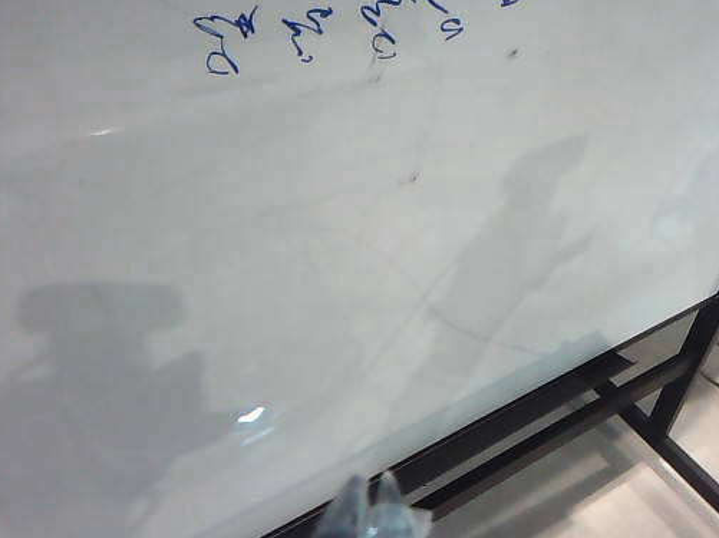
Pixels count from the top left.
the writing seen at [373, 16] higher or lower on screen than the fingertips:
higher
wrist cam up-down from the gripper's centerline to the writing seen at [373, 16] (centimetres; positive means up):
0.5
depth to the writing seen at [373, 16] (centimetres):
40.5
